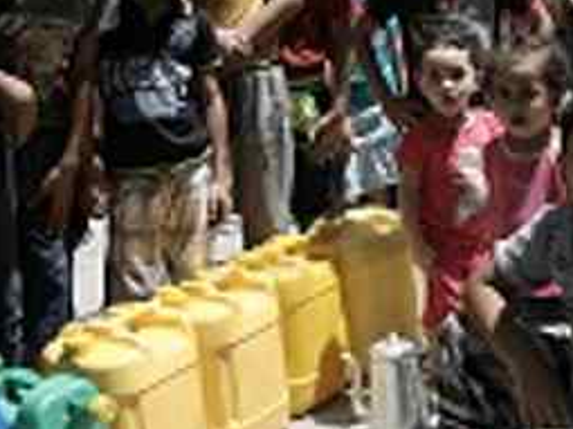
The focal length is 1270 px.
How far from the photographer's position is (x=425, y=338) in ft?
11.9

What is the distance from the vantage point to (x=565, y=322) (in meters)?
2.74

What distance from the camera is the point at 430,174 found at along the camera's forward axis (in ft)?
11.3

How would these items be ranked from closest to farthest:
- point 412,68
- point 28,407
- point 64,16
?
point 28,407 < point 64,16 < point 412,68

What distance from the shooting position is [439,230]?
3439 mm

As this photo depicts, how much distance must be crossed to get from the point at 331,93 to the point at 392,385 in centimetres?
137

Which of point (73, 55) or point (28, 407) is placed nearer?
point (28, 407)

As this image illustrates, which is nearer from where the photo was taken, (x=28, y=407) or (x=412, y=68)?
(x=28, y=407)

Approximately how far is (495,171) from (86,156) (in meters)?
1.09

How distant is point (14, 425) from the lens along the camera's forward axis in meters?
2.63

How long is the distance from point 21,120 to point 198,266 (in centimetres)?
81

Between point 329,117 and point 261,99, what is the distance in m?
0.34

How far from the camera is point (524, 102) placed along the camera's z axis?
126 inches

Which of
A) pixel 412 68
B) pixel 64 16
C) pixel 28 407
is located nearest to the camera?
pixel 28 407

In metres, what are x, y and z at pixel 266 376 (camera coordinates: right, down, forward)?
(-0.05, 0.43, 3.44)

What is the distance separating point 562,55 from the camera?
3.34 meters

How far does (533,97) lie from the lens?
10.5 feet

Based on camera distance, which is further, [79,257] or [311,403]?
[79,257]

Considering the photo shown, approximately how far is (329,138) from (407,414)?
4.18ft

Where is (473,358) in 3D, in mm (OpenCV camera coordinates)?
(476, 365, 3233)

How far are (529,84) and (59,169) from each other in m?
1.25

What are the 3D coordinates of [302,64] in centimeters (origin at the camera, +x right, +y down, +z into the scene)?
(5, -52, 433)

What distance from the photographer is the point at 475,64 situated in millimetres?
3612
